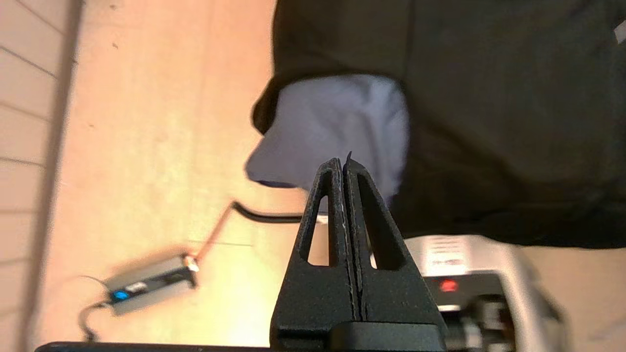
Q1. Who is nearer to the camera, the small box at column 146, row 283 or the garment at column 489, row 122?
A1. the garment

